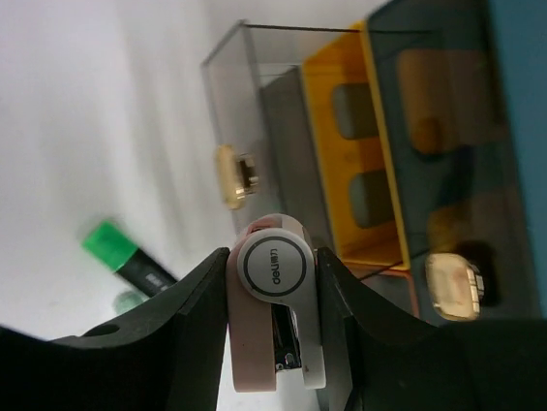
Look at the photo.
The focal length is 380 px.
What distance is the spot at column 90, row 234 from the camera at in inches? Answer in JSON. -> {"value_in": 12}
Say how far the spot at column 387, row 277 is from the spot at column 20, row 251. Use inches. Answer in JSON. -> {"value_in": 10}
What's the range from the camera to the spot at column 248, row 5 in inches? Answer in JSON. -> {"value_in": 15}
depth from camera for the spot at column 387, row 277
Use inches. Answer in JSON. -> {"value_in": 10}
